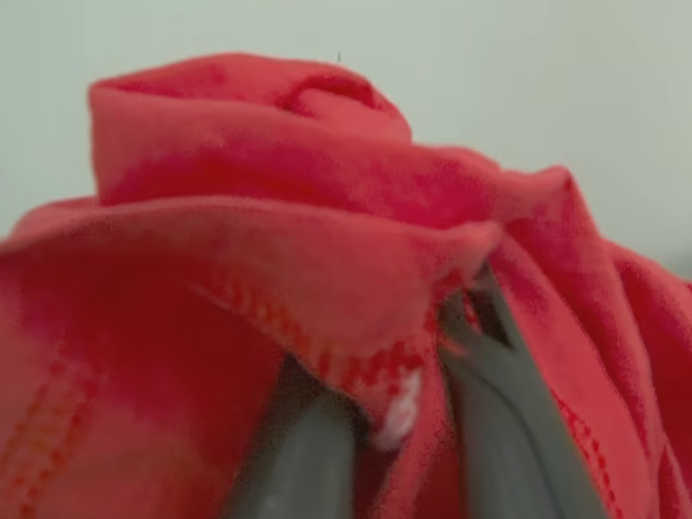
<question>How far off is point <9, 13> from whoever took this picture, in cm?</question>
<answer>The camera is 41.8 centimetres from point <9, 13>.</answer>
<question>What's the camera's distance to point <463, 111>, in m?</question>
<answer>0.682 metres or so.</answer>
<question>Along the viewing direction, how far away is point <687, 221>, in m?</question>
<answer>Roughly 1.064 metres from the viewpoint.</answer>
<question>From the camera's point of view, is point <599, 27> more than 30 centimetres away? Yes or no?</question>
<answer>yes</answer>
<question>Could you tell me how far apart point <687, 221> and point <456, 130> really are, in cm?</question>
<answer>It comes to 57.8 centimetres.</answer>
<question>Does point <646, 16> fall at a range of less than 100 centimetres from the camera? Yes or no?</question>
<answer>yes</answer>
